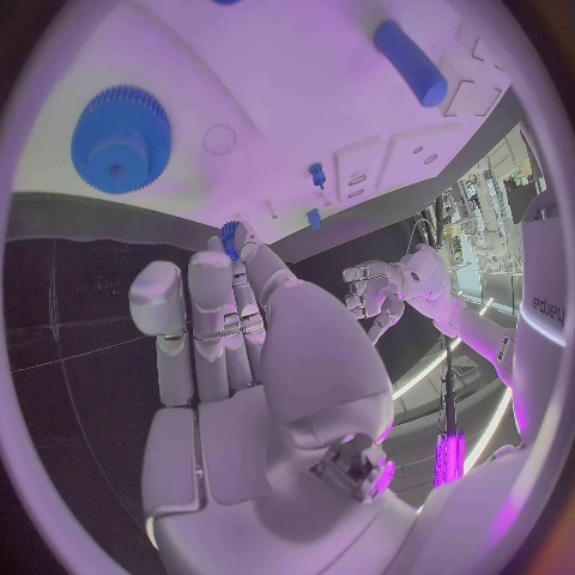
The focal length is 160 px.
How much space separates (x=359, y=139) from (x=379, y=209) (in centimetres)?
27.2

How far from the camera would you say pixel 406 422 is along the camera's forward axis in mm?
2081

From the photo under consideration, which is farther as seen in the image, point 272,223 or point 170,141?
point 272,223

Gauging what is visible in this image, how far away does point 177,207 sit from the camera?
13.7 cm

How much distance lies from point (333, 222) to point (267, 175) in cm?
24.7

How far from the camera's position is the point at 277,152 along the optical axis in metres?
0.121

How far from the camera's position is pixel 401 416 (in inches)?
88.02

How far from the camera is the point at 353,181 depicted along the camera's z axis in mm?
183

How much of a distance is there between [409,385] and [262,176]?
9.448 feet

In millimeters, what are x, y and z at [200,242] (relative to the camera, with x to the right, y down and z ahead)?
(-129, -56, 233)

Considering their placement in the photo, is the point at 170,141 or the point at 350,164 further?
the point at 350,164

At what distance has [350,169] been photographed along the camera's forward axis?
0.512 feet

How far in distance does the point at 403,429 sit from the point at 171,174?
3621 mm

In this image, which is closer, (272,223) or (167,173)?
(167,173)

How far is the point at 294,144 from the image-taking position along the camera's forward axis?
116mm

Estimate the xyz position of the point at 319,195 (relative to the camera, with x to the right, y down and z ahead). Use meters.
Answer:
(0.053, -0.105, 0.216)

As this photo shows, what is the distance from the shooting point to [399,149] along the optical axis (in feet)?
0.411

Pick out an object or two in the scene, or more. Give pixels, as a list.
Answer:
- blue gear (119, 137)
